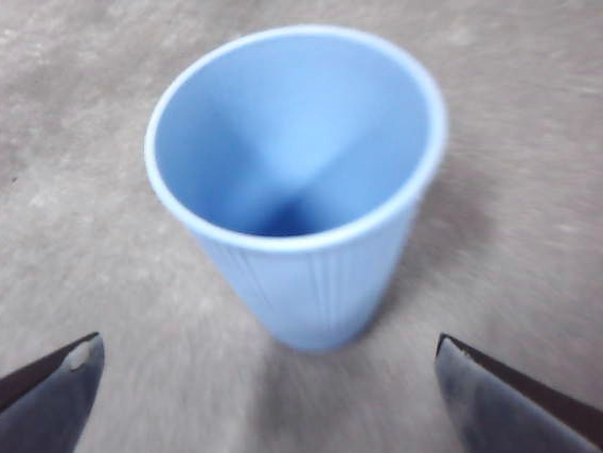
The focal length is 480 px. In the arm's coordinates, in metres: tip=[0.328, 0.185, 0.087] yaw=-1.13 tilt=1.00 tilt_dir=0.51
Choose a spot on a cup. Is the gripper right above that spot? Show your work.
Cup: pixel (296, 143)
Spot straight below the gripper: (290, 423)
Gap right in the image ≈ 0.009 m
Gap up in the image ≈ 0.087 m
Image right, in the arm's axes = (cos(yaw), sin(yaw)) = (cos(-1.13), sin(-1.13)) = (0.427, -0.904)
Image up, in the arm's axes = (-sin(yaw), cos(yaw)) = (0.904, 0.427)
Move = gap right × image right + gap up × image up = 0.009 × (0.427, -0.904) + 0.087 × (0.904, 0.427) = (0.082, 0.029) m
Goal = tip + move = (0.328, 0.185) + (0.082, 0.029) = (0.410, 0.214) m
Length of the move = √(0.082² + 0.029²) = 0.087 m
Lined up (within 0.02 m)? 0.087 ≥ 0.02, so no
